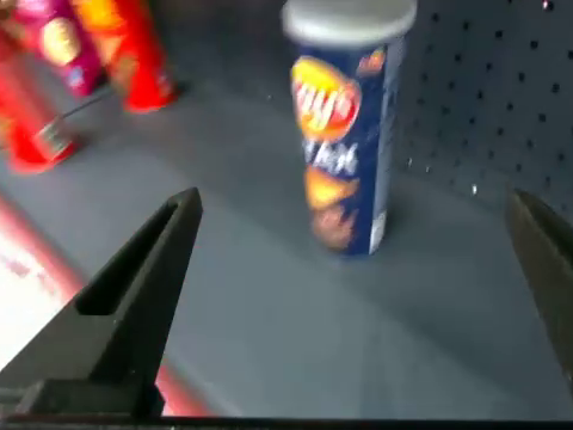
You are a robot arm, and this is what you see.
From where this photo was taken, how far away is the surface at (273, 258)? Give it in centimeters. ~35.1cm
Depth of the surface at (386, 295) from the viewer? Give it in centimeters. ~31.6cm
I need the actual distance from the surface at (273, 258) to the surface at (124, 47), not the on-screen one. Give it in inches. ~11.7in
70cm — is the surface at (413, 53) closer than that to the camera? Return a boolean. True
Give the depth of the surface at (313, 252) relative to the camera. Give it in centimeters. ~35.1cm
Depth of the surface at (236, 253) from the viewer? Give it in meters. ~0.357m
